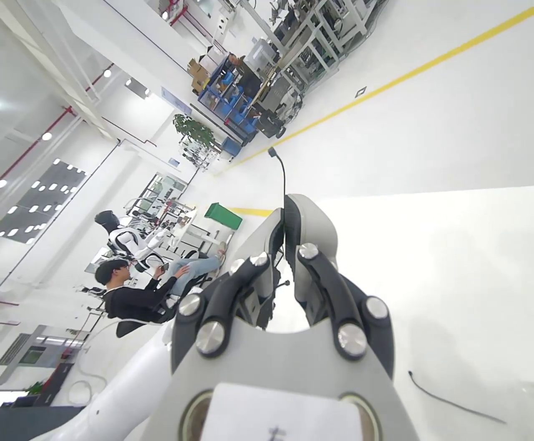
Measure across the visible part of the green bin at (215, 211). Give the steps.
Physical span ≈ 49.3 cm
Edge pixels: (208, 208), (240, 223)
Span in the image = √((240 − 208)² + (223 − 208)²) = 35 px
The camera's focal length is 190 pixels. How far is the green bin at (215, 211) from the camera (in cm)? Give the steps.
Distance from the camera = focal length × physical span ÷ span in the image = 190 × 49.3 ÷ 35 = 267.6 cm
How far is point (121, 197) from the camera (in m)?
5.39
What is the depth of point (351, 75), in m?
2.56
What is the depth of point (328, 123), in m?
2.38
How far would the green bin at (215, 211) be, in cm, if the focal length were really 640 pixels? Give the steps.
Distance from the camera = focal length × physical span ÷ span in the image = 640 × 49.3 ÷ 35 = 901.5 cm
